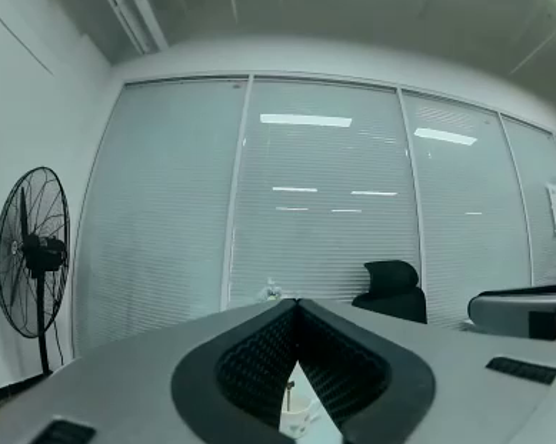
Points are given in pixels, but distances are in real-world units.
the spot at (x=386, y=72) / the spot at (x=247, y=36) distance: 117.5 cm
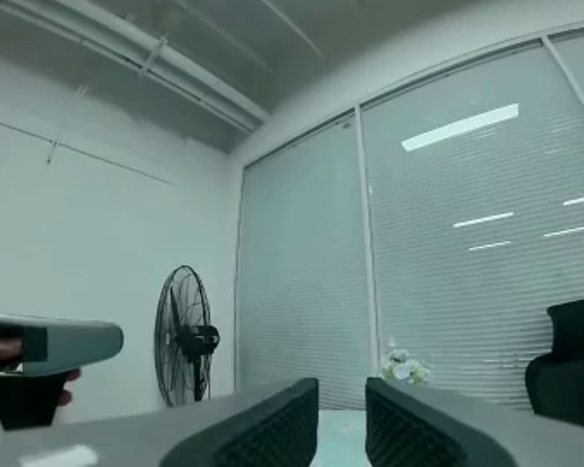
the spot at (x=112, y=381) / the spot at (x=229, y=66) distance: 276.8 cm
